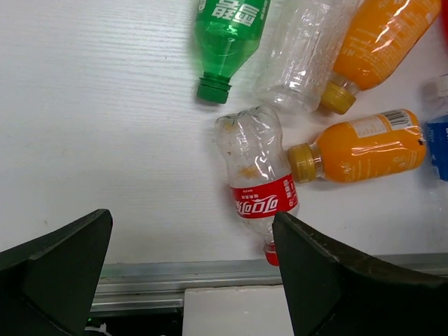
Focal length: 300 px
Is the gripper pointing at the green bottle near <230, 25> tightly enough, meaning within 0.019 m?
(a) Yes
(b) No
(b)
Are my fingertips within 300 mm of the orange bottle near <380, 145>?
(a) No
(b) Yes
(b)
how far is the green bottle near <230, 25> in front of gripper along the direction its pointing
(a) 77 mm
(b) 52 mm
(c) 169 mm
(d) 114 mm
(c)
